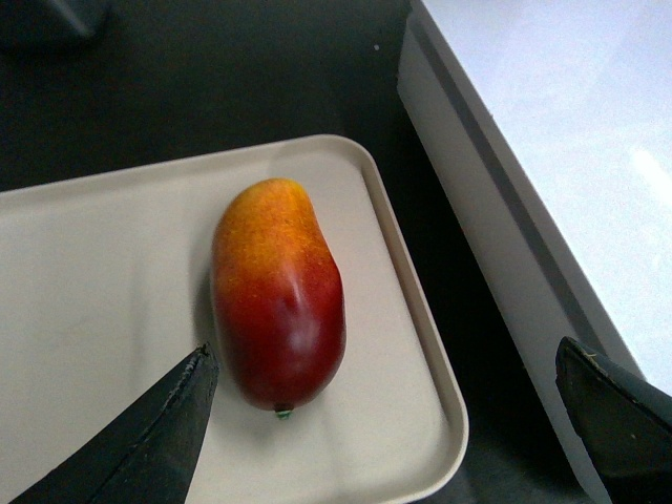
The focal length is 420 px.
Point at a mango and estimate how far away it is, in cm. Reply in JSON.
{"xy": [276, 295], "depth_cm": 17.8}
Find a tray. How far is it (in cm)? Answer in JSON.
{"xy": [96, 282], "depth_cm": 24.0}
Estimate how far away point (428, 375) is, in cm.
21.3
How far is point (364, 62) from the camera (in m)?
0.34
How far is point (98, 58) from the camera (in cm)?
34.7
